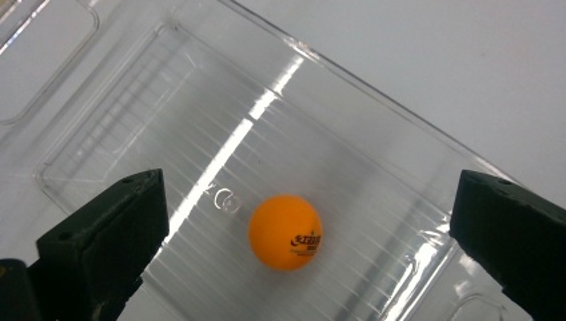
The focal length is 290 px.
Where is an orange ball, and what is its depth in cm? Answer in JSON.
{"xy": [286, 226], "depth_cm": 15.2}
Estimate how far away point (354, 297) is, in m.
0.18
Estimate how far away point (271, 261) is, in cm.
15.6
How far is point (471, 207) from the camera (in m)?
0.08
